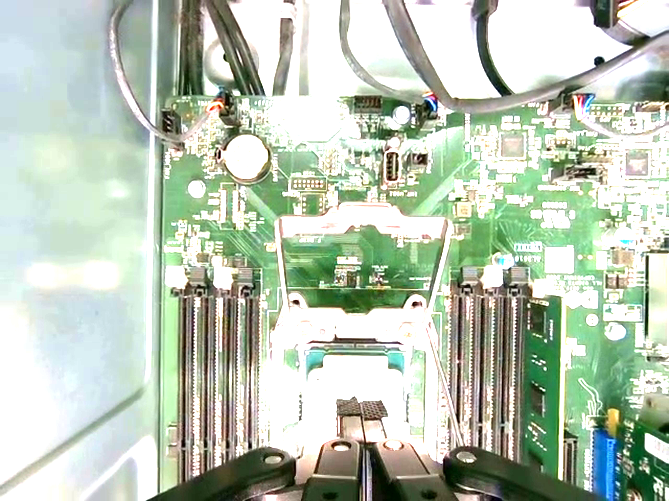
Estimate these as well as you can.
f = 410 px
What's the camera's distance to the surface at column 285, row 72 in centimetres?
20.6 centimeters
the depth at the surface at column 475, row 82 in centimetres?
20.4 centimeters
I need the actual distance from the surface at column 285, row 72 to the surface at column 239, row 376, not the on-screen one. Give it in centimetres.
15.0 centimeters
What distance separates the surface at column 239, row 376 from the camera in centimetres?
19.0 centimeters
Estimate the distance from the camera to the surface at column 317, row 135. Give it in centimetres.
19.2 centimeters
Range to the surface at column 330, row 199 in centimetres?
19.1 centimeters
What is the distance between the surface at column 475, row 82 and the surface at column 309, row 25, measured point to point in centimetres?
8.9 centimeters
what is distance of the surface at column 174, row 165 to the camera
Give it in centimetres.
19.2 centimeters
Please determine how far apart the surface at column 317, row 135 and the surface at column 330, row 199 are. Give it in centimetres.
3.1 centimeters
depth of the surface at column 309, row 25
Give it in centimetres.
20.6 centimeters
